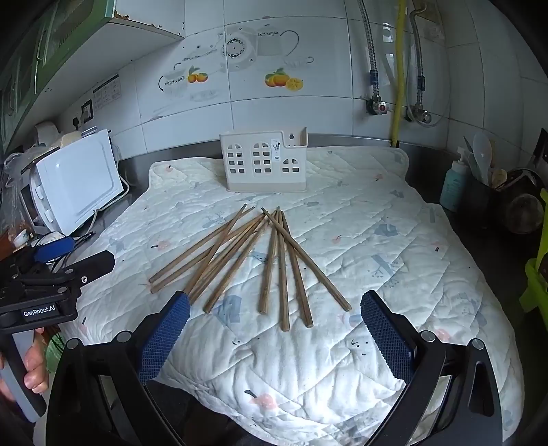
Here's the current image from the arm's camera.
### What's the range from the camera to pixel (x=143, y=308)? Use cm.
approximately 22.3 cm

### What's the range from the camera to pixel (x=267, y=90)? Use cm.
approximately 46.4 cm

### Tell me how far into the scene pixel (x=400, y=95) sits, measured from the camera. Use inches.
approximately 15.3 in

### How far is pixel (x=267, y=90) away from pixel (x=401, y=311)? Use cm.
approximately 56.1 cm

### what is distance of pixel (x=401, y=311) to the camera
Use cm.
approximately 19.5 cm

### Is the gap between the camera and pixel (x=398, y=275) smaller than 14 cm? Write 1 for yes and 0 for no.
0

